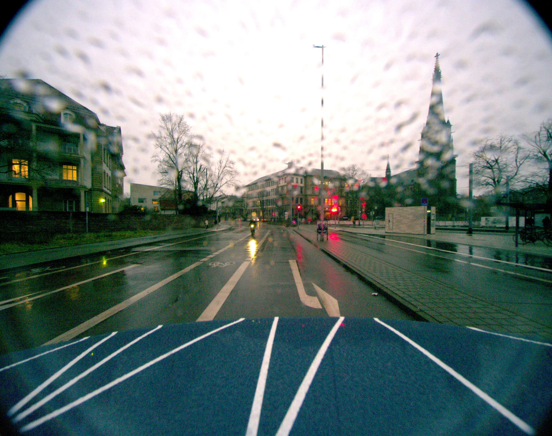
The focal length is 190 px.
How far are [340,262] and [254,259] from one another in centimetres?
352

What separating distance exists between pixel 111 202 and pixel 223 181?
963 inches

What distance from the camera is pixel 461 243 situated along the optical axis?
506 inches

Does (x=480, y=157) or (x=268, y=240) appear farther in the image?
(x=480, y=157)

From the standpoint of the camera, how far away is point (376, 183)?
63.5 meters

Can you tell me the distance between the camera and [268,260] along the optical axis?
795cm

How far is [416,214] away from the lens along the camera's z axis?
18.9m

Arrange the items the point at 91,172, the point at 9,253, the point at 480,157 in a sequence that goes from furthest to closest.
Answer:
the point at 480,157 → the point at 91,172 → the point at 9,253

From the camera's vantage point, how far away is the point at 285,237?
674 inches

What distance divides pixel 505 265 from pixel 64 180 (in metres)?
44.1

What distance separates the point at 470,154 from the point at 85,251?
70026mm

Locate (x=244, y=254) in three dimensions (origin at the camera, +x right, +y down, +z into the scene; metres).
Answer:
(-1.58, 1.66, 9.47)

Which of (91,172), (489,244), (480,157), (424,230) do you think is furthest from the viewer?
(480,157)

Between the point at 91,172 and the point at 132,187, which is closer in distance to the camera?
the point at 91,172

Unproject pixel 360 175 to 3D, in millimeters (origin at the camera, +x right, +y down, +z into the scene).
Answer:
(28624, -15246, 66975)

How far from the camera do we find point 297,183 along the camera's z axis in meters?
79.8

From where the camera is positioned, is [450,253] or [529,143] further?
[529,143]

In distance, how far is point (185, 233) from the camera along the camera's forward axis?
21787mm

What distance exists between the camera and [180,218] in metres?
30.3

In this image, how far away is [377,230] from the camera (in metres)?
25.4

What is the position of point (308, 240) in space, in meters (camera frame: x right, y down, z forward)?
(2.21, 1.41, 13.74)

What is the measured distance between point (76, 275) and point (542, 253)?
19866 millimetres

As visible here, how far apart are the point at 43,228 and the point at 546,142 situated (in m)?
81.0
